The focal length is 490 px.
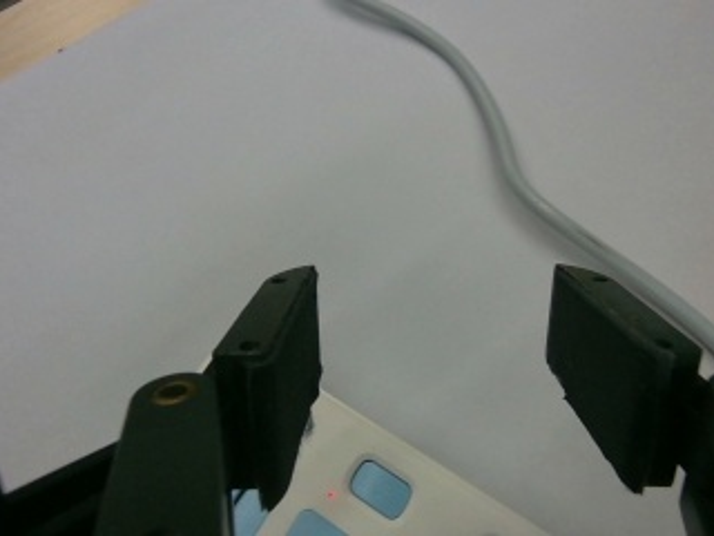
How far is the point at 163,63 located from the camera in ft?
0.915

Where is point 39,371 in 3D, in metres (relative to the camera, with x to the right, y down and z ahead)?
(-0.133, 0.044, 0.214)

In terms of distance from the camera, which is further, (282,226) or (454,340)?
(282,226)

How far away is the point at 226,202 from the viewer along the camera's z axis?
0.235 m

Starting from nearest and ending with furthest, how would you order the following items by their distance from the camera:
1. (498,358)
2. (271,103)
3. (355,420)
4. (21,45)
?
(355,420)
(498,358)
(271,103)
(21,45)

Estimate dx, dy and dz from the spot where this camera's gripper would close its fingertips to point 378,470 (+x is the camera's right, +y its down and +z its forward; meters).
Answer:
(-0.012, 0.055, 0.038)

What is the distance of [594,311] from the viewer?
83 millimetres

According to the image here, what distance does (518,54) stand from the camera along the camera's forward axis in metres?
0.250

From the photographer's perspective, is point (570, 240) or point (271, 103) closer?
point (570, 240)

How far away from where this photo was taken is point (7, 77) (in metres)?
0.291

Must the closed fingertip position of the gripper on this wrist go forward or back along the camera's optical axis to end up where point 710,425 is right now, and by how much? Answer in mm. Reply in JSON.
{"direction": "back", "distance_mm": 50}

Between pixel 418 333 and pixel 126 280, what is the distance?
133mm

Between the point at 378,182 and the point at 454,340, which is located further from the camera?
the point at 378,182

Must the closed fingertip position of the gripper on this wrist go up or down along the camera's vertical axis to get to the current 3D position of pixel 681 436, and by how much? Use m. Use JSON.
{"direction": "down", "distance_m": 0.018}

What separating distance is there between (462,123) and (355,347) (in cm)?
12.1

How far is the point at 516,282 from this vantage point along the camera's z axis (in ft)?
0.651

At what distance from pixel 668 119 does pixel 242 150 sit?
20.9cm

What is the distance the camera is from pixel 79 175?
10.00 inches

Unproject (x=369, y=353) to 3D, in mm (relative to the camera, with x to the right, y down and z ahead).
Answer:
(5, 35, 196)

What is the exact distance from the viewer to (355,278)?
21.0 centimetres

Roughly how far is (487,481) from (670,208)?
5.57 inches

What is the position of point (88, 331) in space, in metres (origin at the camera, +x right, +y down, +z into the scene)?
(-0.115, 0.027, 0.218)

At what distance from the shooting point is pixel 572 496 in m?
0.164

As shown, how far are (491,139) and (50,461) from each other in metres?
0.231

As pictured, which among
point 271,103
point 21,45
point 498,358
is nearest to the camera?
point 498,358

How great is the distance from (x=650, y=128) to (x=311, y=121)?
0.166 metres

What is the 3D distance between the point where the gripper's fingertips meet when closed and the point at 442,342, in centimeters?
8.5
